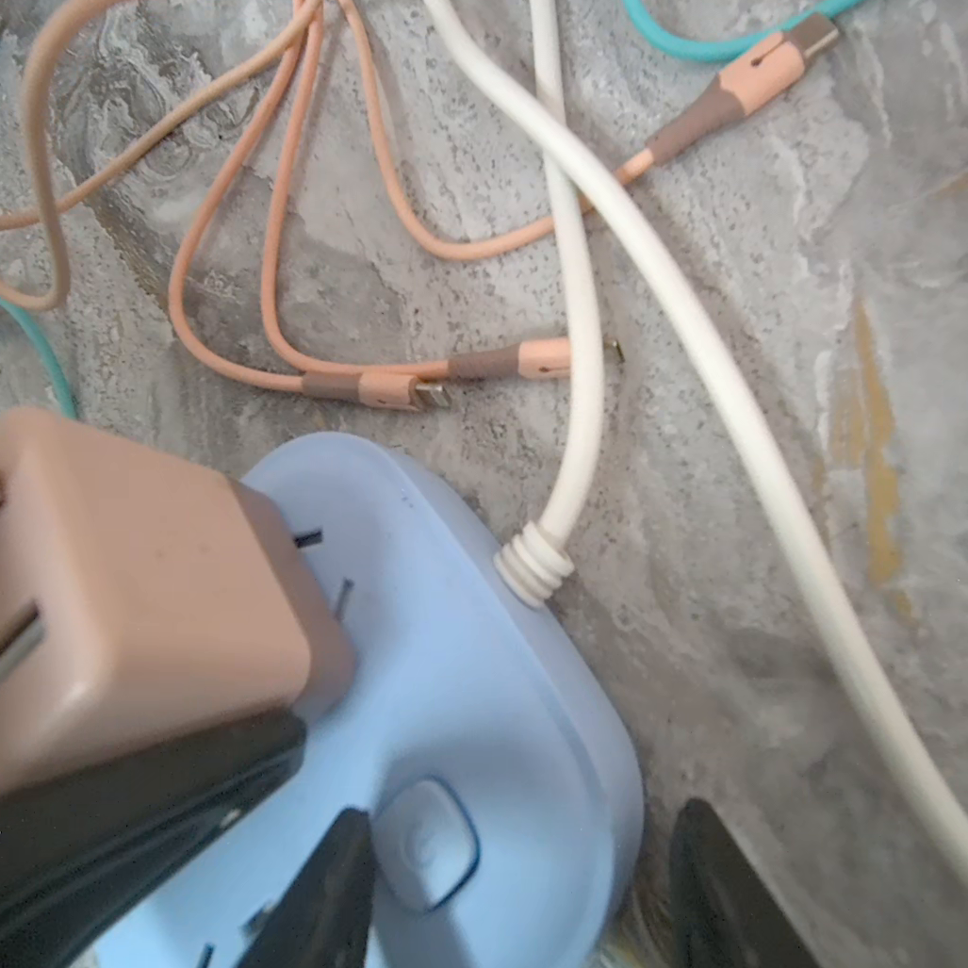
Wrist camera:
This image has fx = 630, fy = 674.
Question: If the button at (430,843) were turned to face the empty port at (8,656), would it be facing to the right or left in the photo?
Answer: left

Question: If a sideways scanning beam hits the pale blue socket at (479,692) after the pink plug at (116,602), is it travelling toward the right or left?
Answer: right

Question: Does dragging the pink plug at (116,602) rightward take it away from the middle of the image?
Answer: no

Question: From the camera's viewpoint, on which side of the empty port at (8,656) is the pale blue socket at (479,692) not located: right or left?
Answer: left

